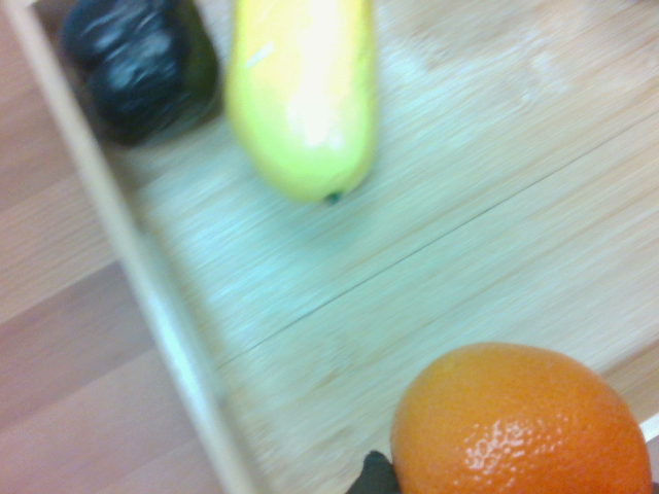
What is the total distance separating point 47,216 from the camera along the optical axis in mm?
265

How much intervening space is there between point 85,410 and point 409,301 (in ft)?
0.461

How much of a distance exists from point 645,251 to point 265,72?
173 mm

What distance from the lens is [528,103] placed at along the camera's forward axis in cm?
26.7

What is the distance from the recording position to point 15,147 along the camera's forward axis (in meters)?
0.267

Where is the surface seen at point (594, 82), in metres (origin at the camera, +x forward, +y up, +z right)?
(0.268, 0.067, 0.112)

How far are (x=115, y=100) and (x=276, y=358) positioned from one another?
118mm

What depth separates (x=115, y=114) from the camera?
0.232m

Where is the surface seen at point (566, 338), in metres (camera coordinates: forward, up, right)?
(0.259, -0.040, 0.097)

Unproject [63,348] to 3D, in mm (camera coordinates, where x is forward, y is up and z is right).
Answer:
(261, -44, -111)

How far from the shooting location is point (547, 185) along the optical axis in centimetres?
26.4

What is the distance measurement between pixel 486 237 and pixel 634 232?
0.203ft

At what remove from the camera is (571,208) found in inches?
10.37

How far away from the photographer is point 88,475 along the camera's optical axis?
25.6cm

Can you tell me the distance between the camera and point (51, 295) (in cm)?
26.2

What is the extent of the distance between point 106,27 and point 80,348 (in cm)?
12.8

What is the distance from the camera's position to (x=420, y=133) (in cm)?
26.5

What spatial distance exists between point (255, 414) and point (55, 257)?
0.106 meters
